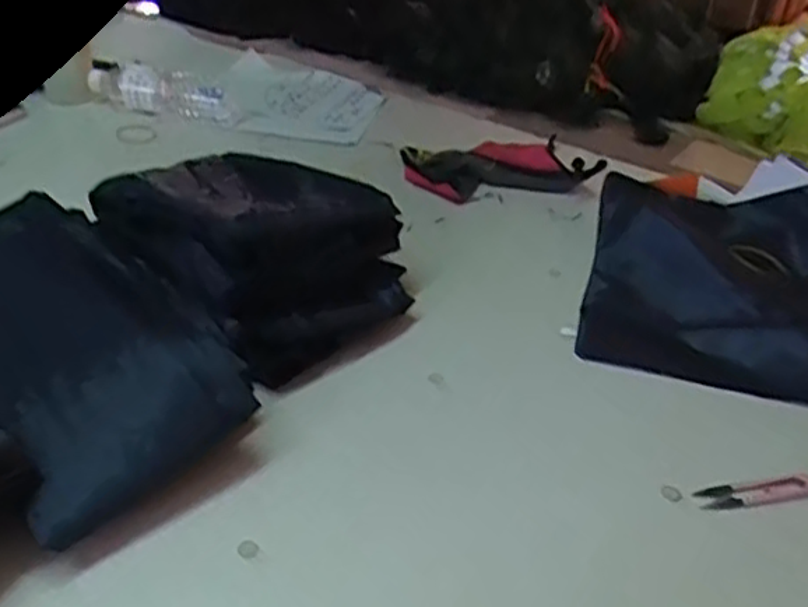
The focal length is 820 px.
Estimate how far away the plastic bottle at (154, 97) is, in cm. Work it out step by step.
Opposite edges: (88, 80), (238, 112)
Real size ≈ 22.4 cm
Size in the image = √((238 - 88)² + (112 - 80)²) = 153 px
Distance = focal length · real size / size in the image = 820 · 22.4 / 153 = 120.1 cm
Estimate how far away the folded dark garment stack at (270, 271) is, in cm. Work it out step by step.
Opposite edges: (113, 176), (304, 371)
Real size ≈ 27.2 cm
Size in the image = √((304 - 113)² + (371 - 176)²) = 273 px
Distance = focal length · real size / size in the image = 820 · 27.2 / 273 = 81.7 cm
